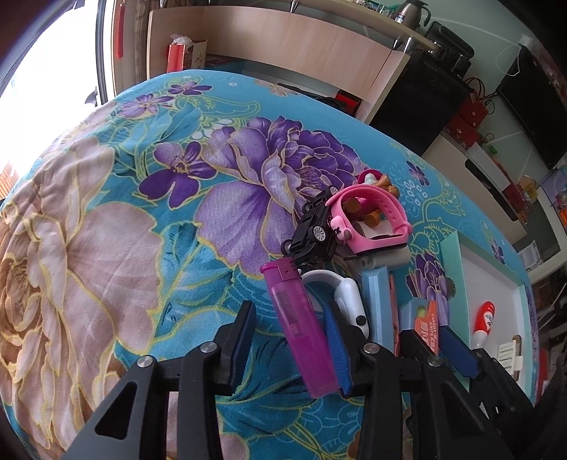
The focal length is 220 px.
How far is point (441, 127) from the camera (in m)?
0.822
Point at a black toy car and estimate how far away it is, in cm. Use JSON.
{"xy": [314, 232], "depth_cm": 13.1}
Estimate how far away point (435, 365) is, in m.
0.062
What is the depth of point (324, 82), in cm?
110.1
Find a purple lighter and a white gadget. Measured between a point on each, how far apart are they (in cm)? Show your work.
Purple lighter: at (298, 326), depth ≈ 10.6 cm
White gadget: at (349, 297), depth ≈ 12.1 cm
Gap across the image ≈ 3.2 cm
Depth gap = 12.1 − 10.6 = 1.5 cm
Distance = √(gap across the image² + depth gap²) = √(3.2² + 1.5²) = 3.5 cm
